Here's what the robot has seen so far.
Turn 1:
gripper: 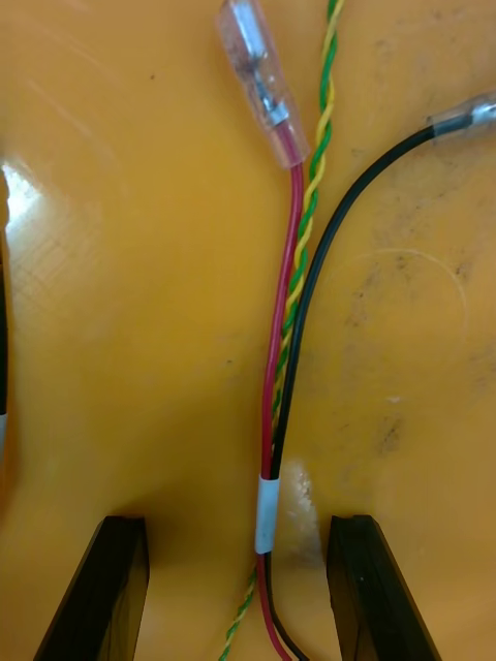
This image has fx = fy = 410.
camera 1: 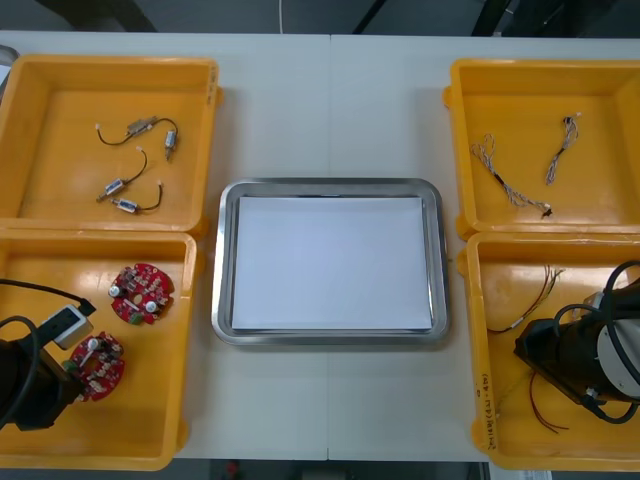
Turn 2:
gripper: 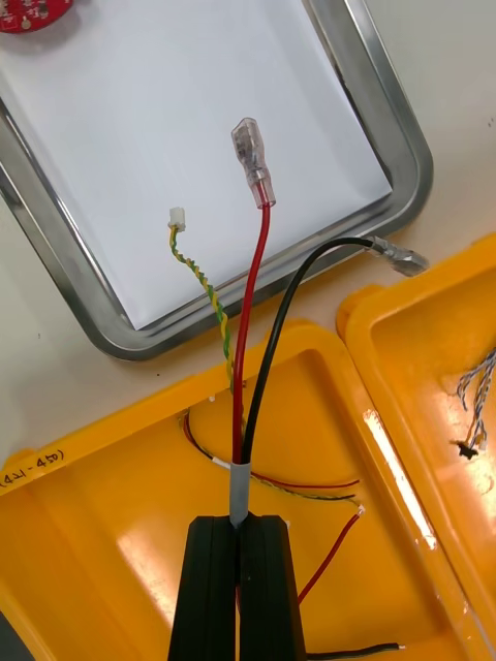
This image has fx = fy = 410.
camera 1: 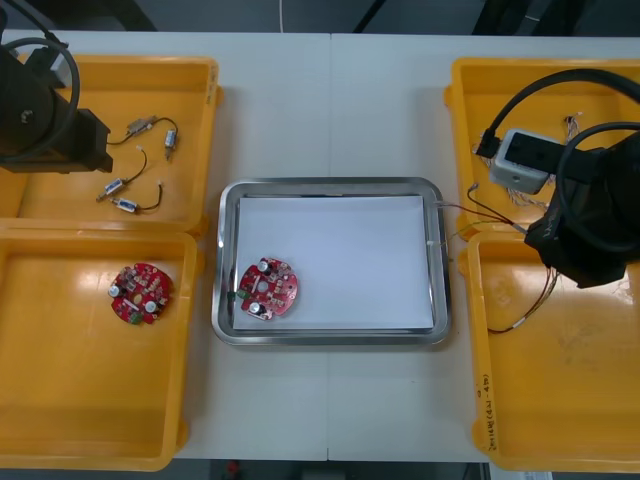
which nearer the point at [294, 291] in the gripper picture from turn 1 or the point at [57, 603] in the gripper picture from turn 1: point at [294, 291] in the gripper picture from turn 1
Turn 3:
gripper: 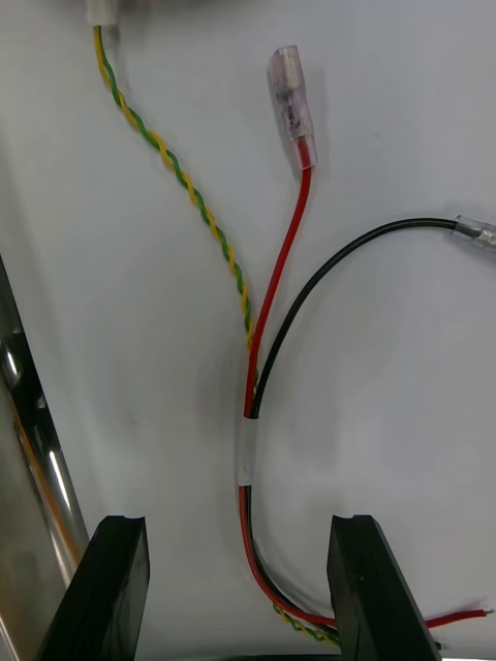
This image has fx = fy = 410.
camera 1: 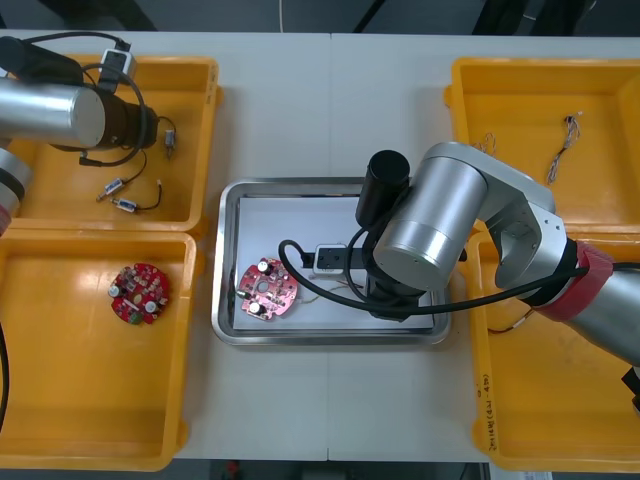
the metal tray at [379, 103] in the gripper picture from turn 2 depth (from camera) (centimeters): 26
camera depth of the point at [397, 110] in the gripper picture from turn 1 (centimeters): 6
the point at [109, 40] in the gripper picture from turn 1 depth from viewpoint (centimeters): 6
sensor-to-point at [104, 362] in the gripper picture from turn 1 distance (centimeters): 8
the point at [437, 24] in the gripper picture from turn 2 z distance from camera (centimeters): 27
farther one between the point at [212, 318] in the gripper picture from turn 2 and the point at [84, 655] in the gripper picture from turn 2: point at [84, 655] in the gripper picture from turn 2
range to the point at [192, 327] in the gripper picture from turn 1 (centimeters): 8
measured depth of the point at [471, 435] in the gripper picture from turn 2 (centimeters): 32
